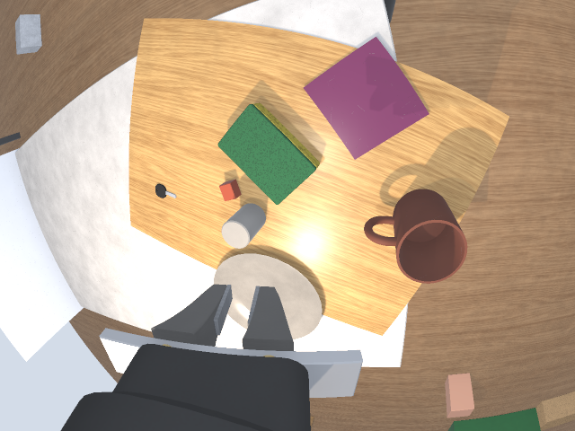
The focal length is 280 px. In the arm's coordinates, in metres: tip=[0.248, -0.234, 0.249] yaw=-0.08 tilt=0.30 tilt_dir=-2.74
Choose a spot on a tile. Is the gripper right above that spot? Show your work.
Tile: at (367, 98)
Where the gripper would land: (327, 164)
Gap right in the picture ≈ 0.045 m
Gap up in the picture ≈ 0.087 m
Picture right, in the arm's axes = (cos(yaw), sin(yaw)) = (cos(-0.08), sin(-0.08)) = (0.997, -0.080)
Picture up, in the arm's axes = (-sin(yaw), cos(yaw)) = (0.080, 0.997)
Move = gap right · picture right + gap up · picture up = 0.045 · (0.997, -0.080) + 0.087 · (0.080, 0.997) = (0.052, 0.083) m
Target = tip + move = (0.248, -0.234) + (0.052, 0.083) = (0.300, -0.151) m
Distance to move = √(0.052² + 0.083²) = 0.098 m
Lined up (within 0.02 m)? 0.098 ≥ 0.02, so no
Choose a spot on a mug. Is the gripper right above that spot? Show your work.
Mug: at (427, 242)
Where the gripper would land: (327, 164)
Gap right in the picture ≈ 0.145 m
Gap up in the picture ≈ -0.088 m
Picture right, in the arm's axes = (cos(yaw), sin(yaw)) = (cos(-0.08), sin(-0.08)) = (0.997, -0.080)
Picture up, in the arm's axes = (-sin(yaw), cos(yaw)) = (0.080, 0.997)
Move = gap right · picture right + gap up · picture up = 0.145 · (0.997, -0.080) + (-0.088) · (0.080, 0.997) = (0.138, -0.099) m
Target = tip + move = (0.248, -0.234) + (0.138, -0.099) = (0.386, -0.333) m
Distance to move = √(0.138² + (-0.099)²) = 0.170 m
Lined up (within 0.02 m)? 0.170 ≥ 0.02, so no
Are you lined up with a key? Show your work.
Key: at (163, 191)
Where the gripper would land: (327, 164)
Gap right in the picture ≈ -0.274 m
Gap up in the picture ≈ -0.063 m
Picture right, in the arm's axes = (cos(yaw), sin(yaw)) = (cos(-0.08), sin(-0.08)) = (0.997, -0.080)
Picture up, in the arm's axes = (-sin(yaw), cos(yaw)) = (0.080, 0.997)
Move = gap right · picture right + gap up · picture up = -0.274 · (0.997, -0.080) + (-0.063) · (0.080, 0.997) = (-0.278, -0.041) m
Target = tip + move = (0.248, -0.234) + (-0.278, -0.041) = (-0.030, -0.275) m
Distance to move = √((-0.278)² + (-0.041)²) = 0.281 m
Lined up (within 0.02 m)? 0.281 ≥ 0.02, so no
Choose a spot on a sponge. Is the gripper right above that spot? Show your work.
Sponge: at (268, 153)
Where the gripper would land: (327, 164)
Gap right in the picture ≈ -0.067 m
Gap up in the picture ≈ 0.017 m
Picture right, in the arm's axes = (cos(yaw), sin(yaw)) = (cos(-0.08), sin(-0.08)) = (0.997, -0.080)
Picture up, in the arm's axes = (-sin(yaw), cos(yaw)) = (0.080, 0.997)
Move = gap right · picture right + gap up · picture up = -0.067 · (0.997, -0.080) + 0.017 · (0.080, 0.997) = (-0.065, 0.022) m
Target = tip + move = (0.248, -0.234) + (-0.065, 0.022) = (0.183, -0.212) m
Distance to move = √((-0.065)² + 0.022²) = 0.069 m
Lined up (within 0.02 m)? 0.069 ≥ 0.02, so no
